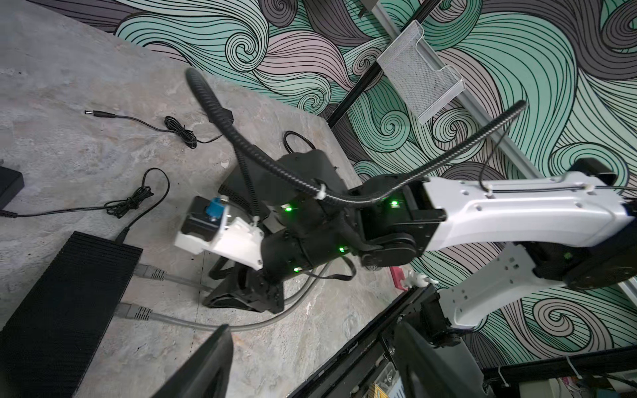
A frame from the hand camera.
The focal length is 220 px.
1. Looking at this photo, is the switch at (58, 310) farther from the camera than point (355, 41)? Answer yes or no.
No
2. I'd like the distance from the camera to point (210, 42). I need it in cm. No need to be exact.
59 centimeters
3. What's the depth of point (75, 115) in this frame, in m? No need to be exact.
0.33 meters
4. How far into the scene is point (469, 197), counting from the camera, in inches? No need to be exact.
9 inches
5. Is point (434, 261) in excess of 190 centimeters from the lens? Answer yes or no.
No
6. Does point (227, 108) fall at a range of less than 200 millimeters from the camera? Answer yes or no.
No
